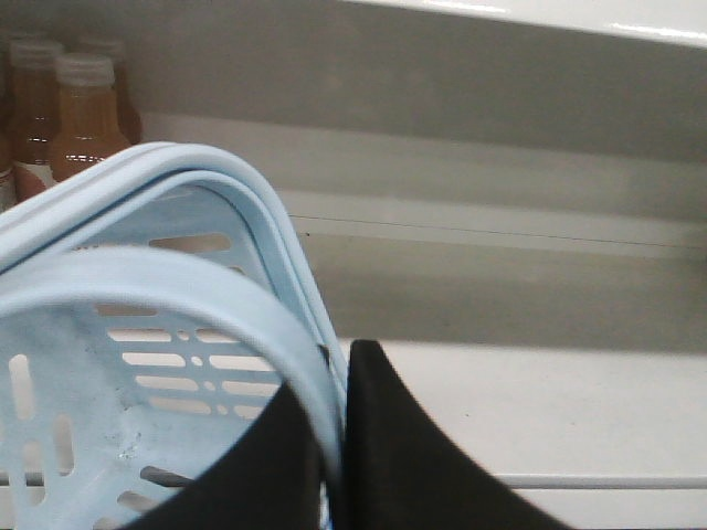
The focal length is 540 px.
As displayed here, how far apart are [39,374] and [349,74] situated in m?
0.392

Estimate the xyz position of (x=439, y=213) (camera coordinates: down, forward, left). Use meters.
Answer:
(-0.034, 0.650, -0.119)

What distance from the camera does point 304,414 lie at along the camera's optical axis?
0.096m

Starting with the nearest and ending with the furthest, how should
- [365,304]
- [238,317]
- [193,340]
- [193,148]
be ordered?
[238,317]
[193,148]
[193,340]
[365,304]

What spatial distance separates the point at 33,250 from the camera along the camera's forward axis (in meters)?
0.128

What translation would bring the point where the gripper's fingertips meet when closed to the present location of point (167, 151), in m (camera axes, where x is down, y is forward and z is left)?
(-0.058, 0.047, 0.053)

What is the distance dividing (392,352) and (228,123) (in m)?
0.304

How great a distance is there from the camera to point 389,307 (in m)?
0.493

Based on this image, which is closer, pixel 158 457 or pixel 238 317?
pixel 238 317

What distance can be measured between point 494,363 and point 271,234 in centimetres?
29.7

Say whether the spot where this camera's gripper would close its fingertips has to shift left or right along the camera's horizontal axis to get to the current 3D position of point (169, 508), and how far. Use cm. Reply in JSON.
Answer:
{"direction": "left", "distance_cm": 2.2}

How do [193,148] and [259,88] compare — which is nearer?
[193,148]

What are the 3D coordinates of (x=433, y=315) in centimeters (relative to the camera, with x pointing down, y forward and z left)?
(6.7, 49.5, -8.6)

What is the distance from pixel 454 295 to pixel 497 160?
0.610 feet

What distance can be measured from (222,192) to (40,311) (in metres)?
0.135

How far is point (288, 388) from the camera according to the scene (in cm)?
10.7

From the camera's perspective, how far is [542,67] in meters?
0.563

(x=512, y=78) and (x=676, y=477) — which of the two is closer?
(x=676, y=477)

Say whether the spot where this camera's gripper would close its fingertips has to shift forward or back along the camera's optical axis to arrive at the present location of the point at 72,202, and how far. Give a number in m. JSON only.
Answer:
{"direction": "forward", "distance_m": 0.025}

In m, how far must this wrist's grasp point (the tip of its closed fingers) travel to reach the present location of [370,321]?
0.352

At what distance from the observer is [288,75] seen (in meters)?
0.543

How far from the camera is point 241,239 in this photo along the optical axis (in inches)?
8.95

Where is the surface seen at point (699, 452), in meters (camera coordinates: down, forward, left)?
(0.154, 0.399, -0.264)

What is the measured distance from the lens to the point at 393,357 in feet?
1.418

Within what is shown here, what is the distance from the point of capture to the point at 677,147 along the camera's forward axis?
2.103ft

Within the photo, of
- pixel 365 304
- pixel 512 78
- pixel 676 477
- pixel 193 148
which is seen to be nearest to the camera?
pixel 193 148

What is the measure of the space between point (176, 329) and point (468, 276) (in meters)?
0.352
